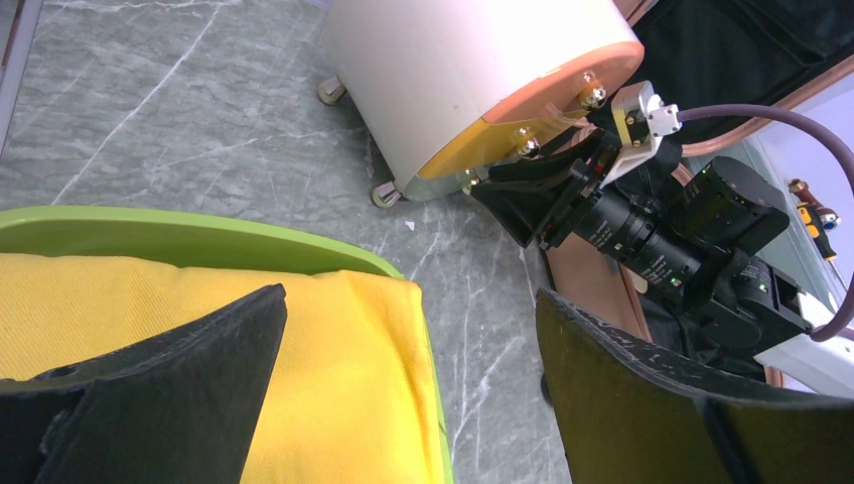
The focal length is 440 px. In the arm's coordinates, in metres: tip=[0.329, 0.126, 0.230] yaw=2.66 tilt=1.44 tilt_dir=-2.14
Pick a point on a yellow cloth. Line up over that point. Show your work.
Yellow cloth: pixel (347, 426)
Going straight down, the gripper lands at: (239, 396)
Offset right in the picture ≈ 0.047 m
Offset up in the picture ≈ -0.024 m
Picture right, in the arm's axes = (cos(yaw), sin(yaw)) = (cos(2.66), sin(2.66)) = (-0.886, 0.463)
Picture up, in the arm's axes = (-sin(yaw), cos(yaw)) = (-0.463, -0.886)
Move = offset right × picture right + offset up × picture up = 0.047 × (-0.886, 0.463) + (-0.024) × (-0.463, -0.886) = (-0.031, 0.043) m
New position = tip + move = (0.329, 0.126) + (-0.031, 0.043) = (0.298, 0.169) m
Distance to move = √((-0.031)² + 0.043²) = 0.053 m
Lined up to begin with (within 0.02 m)? 0.053 ≥ 0.02, so no
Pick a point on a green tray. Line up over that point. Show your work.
Green tray: pixel (182, 239)
Going straight down, the gripper lands at: (239, 396)
Offset right in the picture ≈ -0.067 m
Offset up in the picture ≈ 0.066 m
Picture right, in the arm's axes = (cos(yaw), sin(yaw)) = (cos(2.66), sin(2.66)) = (-0.886, 0.463)
Picture up, in the arm's axes = (-sin(yaw), cos(yaw)) = (-0.463, -0.886)
Move = offset right × picture right + offset up × picture up = -0.067 × (-0.886, 0.463) + 0.066 × (-0.463, -0.886) = (0.029, -0.089) m
New position = tip + move = (0.329, 0.126) + (0.029, -0.089) = (0.358, 0.037) m
Distance to move = √(0.029² + (-0.089)²) = 0.094 m
Lined up to begin with (within 0.02 m)? 0.094 ≥ 0.02, so no
